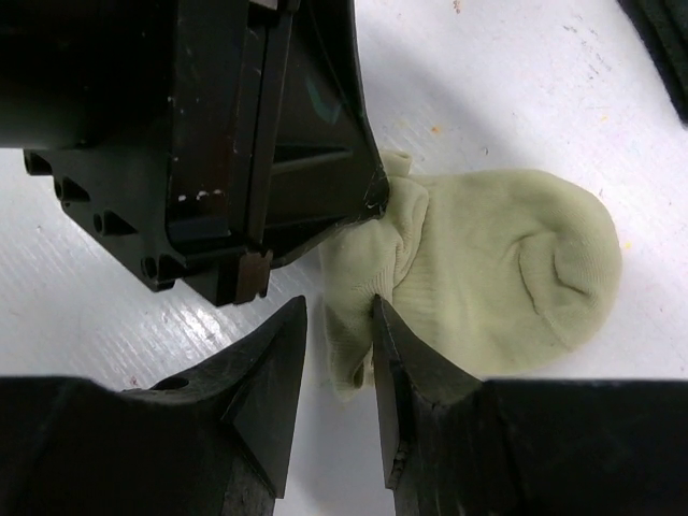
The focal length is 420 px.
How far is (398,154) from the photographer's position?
168mm

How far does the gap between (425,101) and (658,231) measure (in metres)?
0.108

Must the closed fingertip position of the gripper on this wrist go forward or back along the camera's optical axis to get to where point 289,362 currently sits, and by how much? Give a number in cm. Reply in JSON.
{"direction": "back", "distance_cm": 2.9}

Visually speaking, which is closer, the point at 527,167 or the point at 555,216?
the point at 555,216

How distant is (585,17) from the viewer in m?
0.179

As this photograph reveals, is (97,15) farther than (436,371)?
No

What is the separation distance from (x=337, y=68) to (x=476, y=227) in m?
0.083

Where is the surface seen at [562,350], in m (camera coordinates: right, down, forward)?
(0.075, 0.034, 0.150)

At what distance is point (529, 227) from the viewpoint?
15.6cm

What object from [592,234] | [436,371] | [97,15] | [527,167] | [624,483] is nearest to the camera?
[624,483]

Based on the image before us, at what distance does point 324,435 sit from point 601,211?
12.9 cm

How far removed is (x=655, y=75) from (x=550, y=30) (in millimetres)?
48

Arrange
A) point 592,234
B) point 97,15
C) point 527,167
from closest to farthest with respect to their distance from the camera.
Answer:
point 97,15
point 592,234
point 527,167

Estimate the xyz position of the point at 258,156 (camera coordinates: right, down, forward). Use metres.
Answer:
(-0.017, -0.018, 0.076)

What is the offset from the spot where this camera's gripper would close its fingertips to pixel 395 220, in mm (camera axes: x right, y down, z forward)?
(21, -31, 7)

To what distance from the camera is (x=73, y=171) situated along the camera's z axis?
0.083 m

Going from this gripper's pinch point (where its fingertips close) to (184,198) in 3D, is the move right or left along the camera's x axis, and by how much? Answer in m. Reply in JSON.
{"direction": "left", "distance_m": 0.021}

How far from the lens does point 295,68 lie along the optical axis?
0.313ft

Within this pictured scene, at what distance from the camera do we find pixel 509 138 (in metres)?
0.172

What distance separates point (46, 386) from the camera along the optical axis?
34mm

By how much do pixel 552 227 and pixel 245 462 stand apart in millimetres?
128

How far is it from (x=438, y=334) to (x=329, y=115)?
0.285 ft

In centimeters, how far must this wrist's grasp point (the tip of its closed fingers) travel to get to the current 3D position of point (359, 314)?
0.8

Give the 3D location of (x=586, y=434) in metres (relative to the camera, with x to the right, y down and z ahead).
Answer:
(0.017, 0.013, 0.031)

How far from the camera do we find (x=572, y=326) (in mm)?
147

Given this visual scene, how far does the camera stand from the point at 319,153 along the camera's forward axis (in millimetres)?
109

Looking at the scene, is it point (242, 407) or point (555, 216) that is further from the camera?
point (555, 216)
